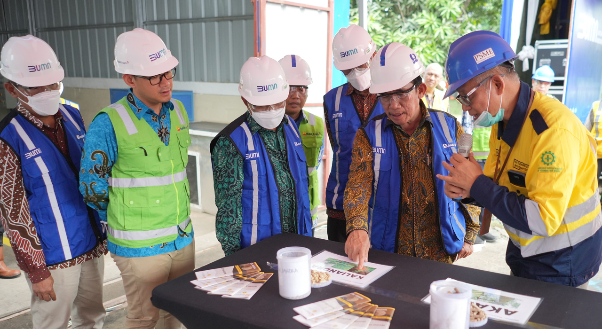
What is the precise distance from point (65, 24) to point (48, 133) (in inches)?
273

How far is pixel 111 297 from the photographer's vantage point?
335 cm

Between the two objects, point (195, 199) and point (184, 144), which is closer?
point (184, 144)

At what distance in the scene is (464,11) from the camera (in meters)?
10.8

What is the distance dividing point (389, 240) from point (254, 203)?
660 mm

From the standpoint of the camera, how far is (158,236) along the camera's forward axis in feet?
6.97

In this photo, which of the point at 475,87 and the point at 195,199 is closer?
the point at 475,87

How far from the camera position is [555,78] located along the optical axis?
6062 millimetres

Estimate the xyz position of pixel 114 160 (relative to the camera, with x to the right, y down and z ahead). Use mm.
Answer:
(-864, -21, 2016)

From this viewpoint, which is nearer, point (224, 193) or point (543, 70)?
point (224, 193)

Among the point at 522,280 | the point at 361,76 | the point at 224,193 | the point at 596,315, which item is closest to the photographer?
the point at 596,315

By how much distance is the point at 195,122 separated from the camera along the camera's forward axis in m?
6.18

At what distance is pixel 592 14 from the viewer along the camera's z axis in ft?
20.7

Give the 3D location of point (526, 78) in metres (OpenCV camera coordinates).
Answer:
(3.59, -1.37, 6.93)

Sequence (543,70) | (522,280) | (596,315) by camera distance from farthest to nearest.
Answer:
(543,70) → (522,280) → (596,315)

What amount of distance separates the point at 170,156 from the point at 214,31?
3.98 m

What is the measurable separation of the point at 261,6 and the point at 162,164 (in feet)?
9.10

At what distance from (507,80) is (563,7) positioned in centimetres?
660

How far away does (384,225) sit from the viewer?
203 centimetres

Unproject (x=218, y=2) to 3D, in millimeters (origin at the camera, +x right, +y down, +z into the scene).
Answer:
(-1045, -2069, 5555)

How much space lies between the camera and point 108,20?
6969 millimetres

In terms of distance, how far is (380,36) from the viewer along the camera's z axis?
33.6 ft

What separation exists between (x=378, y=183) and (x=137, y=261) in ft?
3.99
